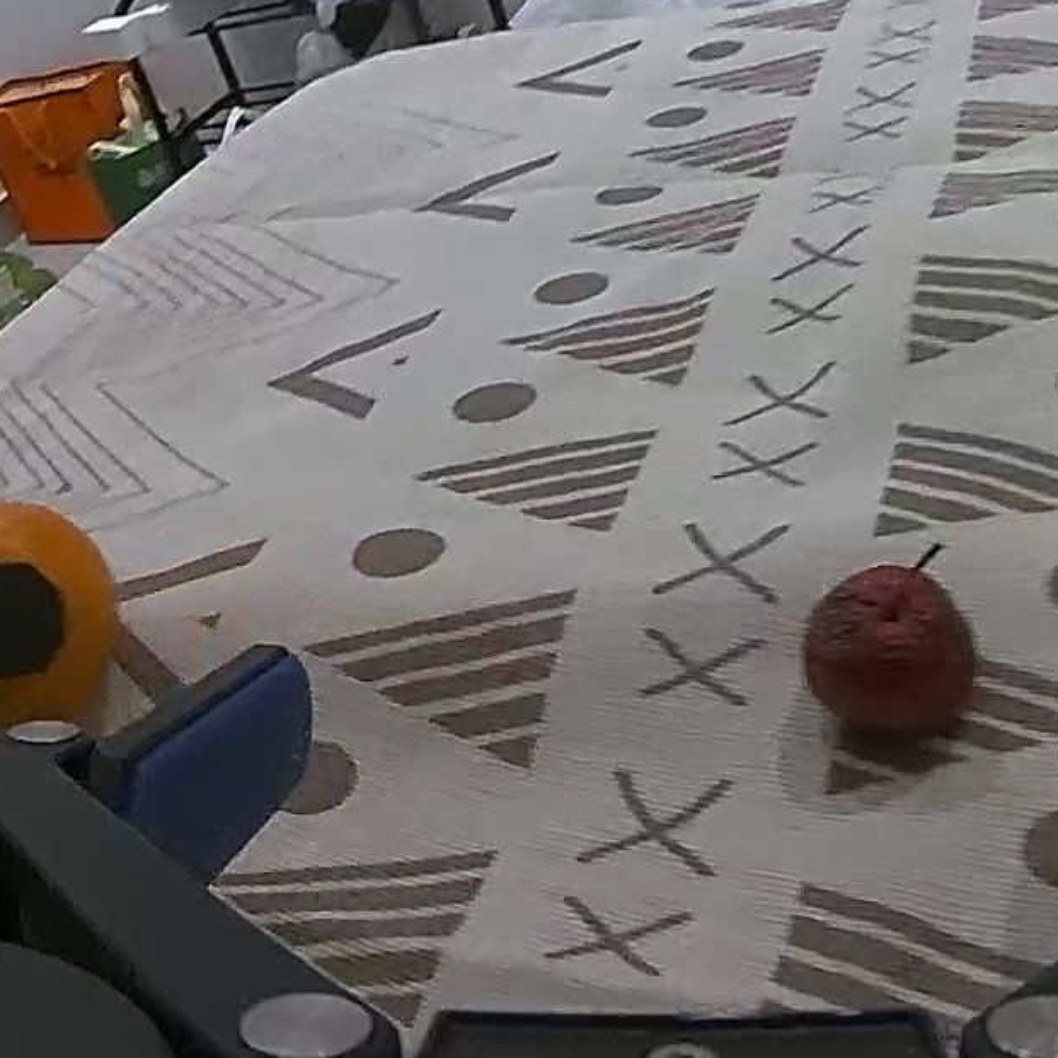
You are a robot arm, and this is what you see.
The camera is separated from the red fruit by 17 cm.
